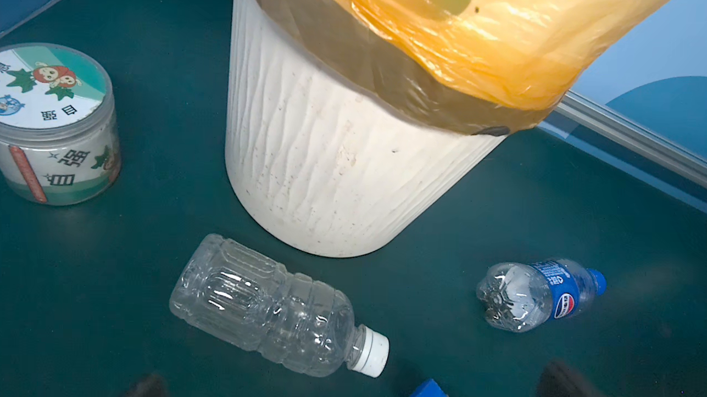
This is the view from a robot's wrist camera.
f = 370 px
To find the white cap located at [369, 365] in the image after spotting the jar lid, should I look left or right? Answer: right
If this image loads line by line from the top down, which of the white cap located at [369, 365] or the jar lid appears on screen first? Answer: the jar lid
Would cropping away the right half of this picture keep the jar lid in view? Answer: yes
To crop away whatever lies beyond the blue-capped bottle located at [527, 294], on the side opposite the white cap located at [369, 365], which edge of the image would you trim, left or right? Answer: right
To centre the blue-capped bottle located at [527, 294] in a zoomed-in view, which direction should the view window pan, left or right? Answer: right
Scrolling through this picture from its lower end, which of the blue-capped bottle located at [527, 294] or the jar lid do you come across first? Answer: the blue-capped bottle
